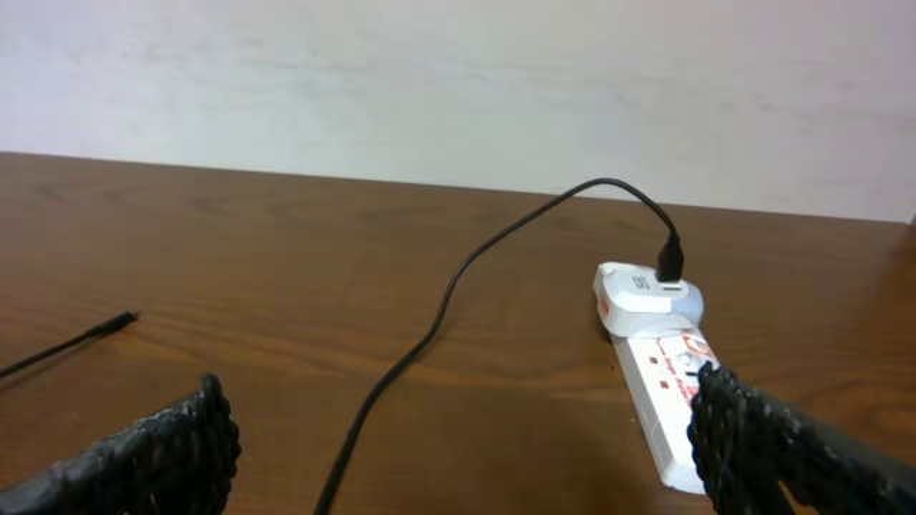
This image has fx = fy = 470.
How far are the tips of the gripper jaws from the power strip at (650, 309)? The fingertips are 11 inches from the power strip at (650, 309).
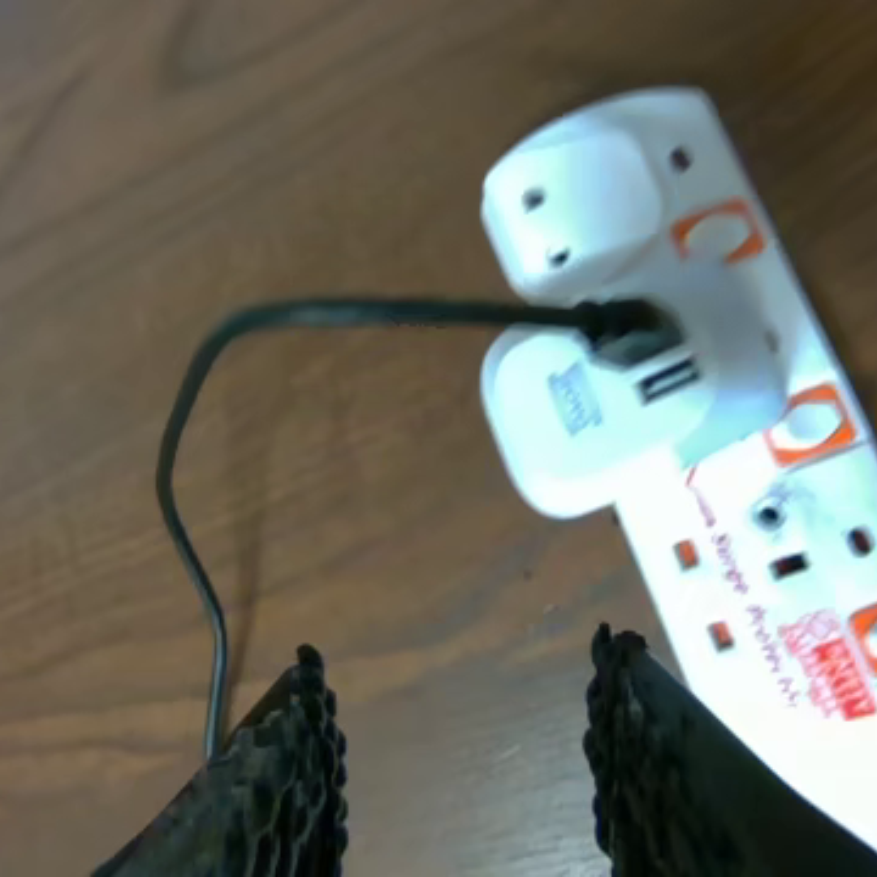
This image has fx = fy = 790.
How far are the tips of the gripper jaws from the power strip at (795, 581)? The fingertips are 5 inches from the power strip at (795, 581).
